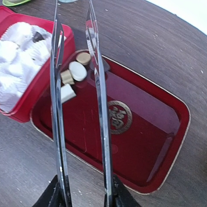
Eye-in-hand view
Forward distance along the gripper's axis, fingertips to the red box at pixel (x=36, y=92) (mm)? ~145 mm
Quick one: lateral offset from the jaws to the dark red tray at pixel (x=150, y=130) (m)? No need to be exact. right by 0.11 m
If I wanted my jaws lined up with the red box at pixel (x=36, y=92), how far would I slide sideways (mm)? left by 76 mm
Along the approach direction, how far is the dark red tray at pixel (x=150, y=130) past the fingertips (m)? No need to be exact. ~0.12 m
